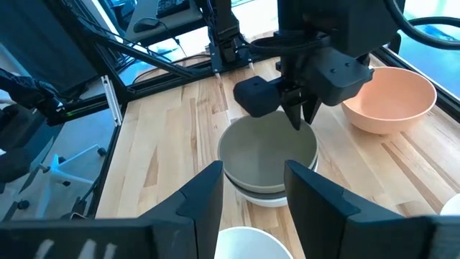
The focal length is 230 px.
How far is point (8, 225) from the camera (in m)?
0.036
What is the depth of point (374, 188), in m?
0.383
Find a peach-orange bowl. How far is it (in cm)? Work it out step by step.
Location: (390, 97)
Endpoints: (364, 130), (415, 73)
Apparent size = √((415 - 364)² + (130 - 73)²) = 76 px
Physical size ≈ 14.5 cm
Depth = focal length × physical size / apparent size = 230 × 14.5 / 76 = 43.9 cm
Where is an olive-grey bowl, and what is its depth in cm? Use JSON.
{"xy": [267, 150], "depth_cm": 38.1}
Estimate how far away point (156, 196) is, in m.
0.480
